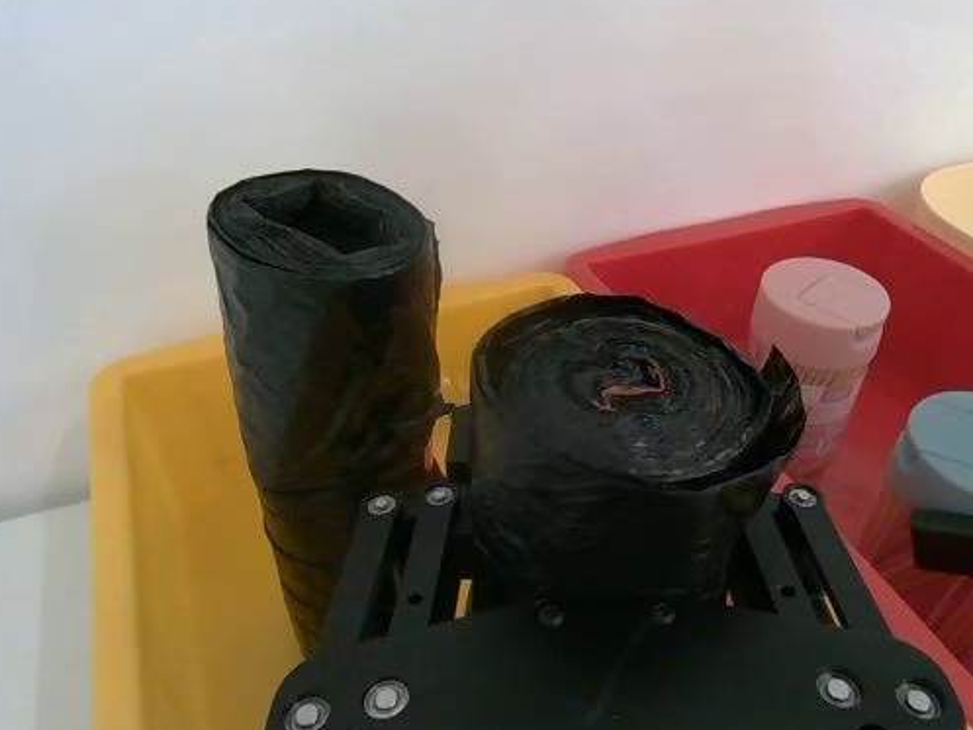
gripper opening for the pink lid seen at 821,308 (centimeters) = 5
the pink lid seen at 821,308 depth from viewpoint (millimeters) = 303
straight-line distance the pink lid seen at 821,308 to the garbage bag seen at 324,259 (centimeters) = 21
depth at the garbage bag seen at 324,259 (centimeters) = 16
